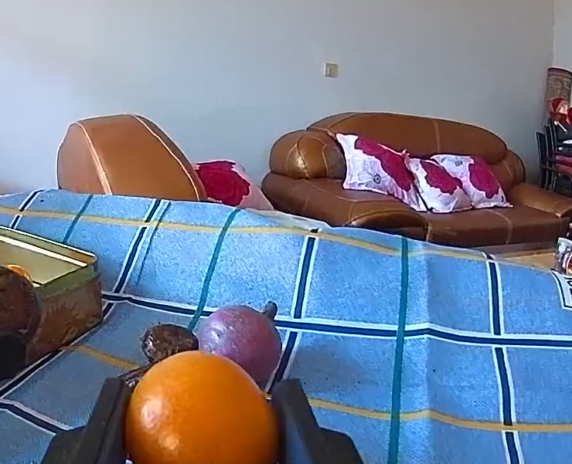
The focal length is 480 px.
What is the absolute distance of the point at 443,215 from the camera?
2399 mm

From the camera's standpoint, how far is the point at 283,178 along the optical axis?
267.7 centimetres

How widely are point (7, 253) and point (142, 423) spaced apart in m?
0.386

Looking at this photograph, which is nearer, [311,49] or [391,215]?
[391,215]

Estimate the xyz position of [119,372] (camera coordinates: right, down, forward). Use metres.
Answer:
(-0.106, 0.091, 0.285)

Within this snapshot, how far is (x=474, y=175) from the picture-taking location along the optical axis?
9.173 ft

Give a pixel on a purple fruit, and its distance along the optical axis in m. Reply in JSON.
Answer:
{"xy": [238, 341], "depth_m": 0.271}

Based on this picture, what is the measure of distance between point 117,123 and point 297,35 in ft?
5.395

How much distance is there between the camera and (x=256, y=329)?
27.7cm

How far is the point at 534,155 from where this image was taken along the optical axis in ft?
12.707

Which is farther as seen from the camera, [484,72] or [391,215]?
[484,72]

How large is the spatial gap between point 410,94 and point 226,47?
1368mm

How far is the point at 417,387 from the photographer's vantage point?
292mm

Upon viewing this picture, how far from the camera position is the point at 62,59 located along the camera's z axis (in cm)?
218.5

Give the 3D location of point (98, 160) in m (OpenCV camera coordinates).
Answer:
(-0.542, -0.219, 1.308)

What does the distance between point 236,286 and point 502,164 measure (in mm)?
3364

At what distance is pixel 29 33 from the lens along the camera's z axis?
2.062 m

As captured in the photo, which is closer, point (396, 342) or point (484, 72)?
point (396, 342)
